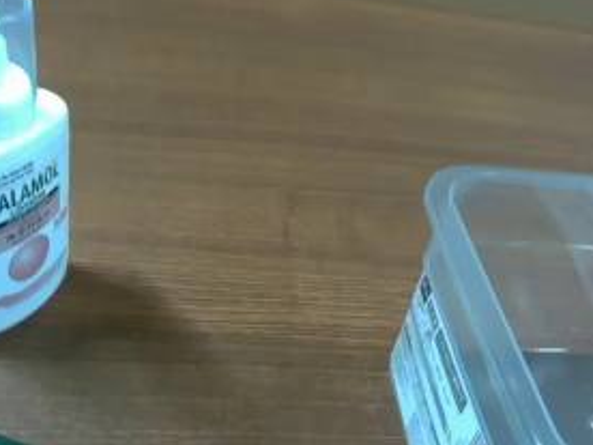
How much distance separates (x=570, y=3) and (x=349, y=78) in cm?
25.7

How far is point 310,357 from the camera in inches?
12.05

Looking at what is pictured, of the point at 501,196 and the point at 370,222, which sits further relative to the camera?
the point at 370,222

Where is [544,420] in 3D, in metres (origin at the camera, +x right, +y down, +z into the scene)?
(0.061, 0.048, 0.177)

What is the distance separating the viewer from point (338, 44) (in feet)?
1.744

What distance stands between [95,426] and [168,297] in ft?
0.230

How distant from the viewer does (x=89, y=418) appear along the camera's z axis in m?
0.264

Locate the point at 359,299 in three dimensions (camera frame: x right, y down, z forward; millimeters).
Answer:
(30, 36, 337)

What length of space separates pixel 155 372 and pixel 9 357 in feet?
0.191

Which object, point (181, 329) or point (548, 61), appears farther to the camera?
point (548, 61)

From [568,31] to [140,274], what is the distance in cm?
48.5

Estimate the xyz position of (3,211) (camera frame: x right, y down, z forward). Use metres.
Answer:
(-0.103, -0.004, 0.239)

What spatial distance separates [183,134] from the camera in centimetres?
41.0

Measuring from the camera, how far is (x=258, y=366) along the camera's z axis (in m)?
0.298

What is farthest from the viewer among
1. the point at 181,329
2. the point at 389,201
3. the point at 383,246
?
the point at 389,201

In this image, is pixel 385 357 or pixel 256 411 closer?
pixel 256 411

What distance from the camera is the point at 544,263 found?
0.296m

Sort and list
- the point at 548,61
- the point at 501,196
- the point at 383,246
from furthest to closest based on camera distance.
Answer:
the point at 548,61 → the point at 383,246 → the point at 501,196

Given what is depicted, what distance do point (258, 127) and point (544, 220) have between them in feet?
0.657

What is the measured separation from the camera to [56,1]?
1.642 feet

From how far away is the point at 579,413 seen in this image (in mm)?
311

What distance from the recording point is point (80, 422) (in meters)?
0.262

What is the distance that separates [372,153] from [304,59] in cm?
11.4
